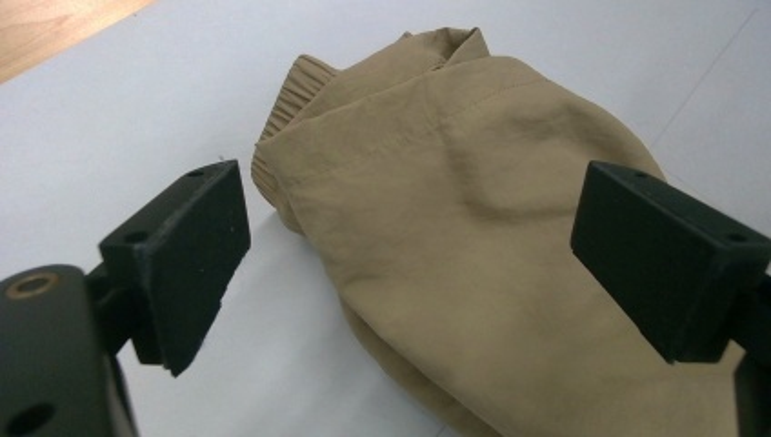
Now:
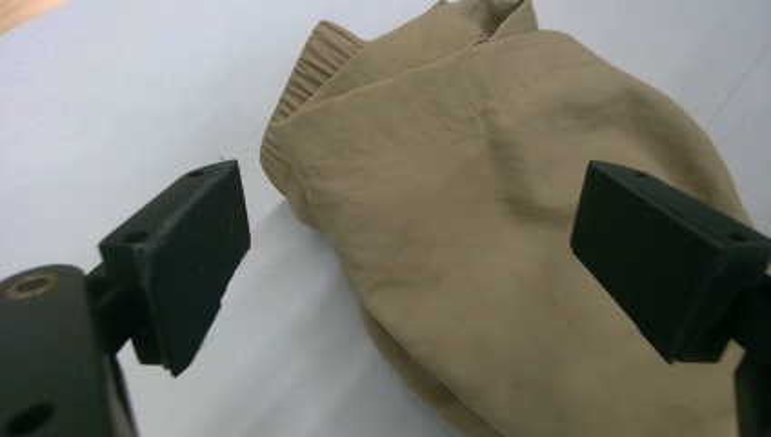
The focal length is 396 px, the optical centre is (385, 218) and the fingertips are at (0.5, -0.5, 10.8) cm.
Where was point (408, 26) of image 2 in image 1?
[375, 56]
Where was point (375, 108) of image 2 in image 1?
[345, 126]
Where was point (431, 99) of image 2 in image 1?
[394, 117]
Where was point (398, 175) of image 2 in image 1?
[367, 183]
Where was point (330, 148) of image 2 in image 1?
[307, 161]
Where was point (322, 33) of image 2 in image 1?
[301, 65]
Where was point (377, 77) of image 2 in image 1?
[348, 100]
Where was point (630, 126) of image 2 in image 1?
[573, 136]
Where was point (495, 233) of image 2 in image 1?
[456, 232]
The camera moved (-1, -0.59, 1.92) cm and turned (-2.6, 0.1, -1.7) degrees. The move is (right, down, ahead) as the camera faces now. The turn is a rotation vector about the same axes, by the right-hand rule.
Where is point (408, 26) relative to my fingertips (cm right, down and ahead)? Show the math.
Match in image 1: (375, 56)
Lens distortion: small
Without the rotation = (375, 56) rotated by (2.6, -0.1, 1.7) degrees = (379, 34)
Shift in x = 379 - 408 = -29 px
Pixels from centre = 379 - 385 = -6 px
Depth = (focal length * move right - pixels from centre * move ahead) / shift = (396 * (-1) - (-6) * 1.92) / (-29) = (-396 - (-11.52)) / (-29) = -384.48 / (-29) = 13.3 cm
Right of the camera = (x - centre x) * depth / focal length = (408 - 385) * 13.3 / 396 = 0.8 cm
Down from the camera = (y - centre y) * depth / focal length = (26 - 218) * 13.3 / 396 = -6.4 cm
Offset = (right, down, depth) - fingertips = (0.8, -6.4, 13.3) - (0.5, -0.5, 10.8) = (0.3, -5.9, 2.5) cm
Between the fingers? no
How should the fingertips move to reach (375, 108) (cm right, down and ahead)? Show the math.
Match in image 1: (345, 126)
Lens distortion: small
Without the rotation = (345, 126) rotated by (2.6, -0.1, 1.7) degrees = (347, 106)
Shift in x = 347 - 375 = -28 px
Pixels from centre = 347 - 385 = -38 px
Depth = (focal length * move right - pixels from centre * move ahead) / shift = (396 * (-1) - (-38) * 1.92) / (-28) = (-396 - (-72.96)) / (-28) = -323.04 / (-28) = 11.5 cm
Right of the camera = (x - centre x) * depth / focal length = (375 - 385) * 11.5 / 396 = -0.3 cm
Down from the camera = (y - centre y) * depth / focal length = (108 - 218) * 11.5 / 396 = -3.2 cm
Offset = (right, down, depth) - fingertips = (-0.3, -3.2, 11.5) - (0.5, -0.5, 10.8) = (-0.8, -2.7, 0.7) cm
Between the fingers? no
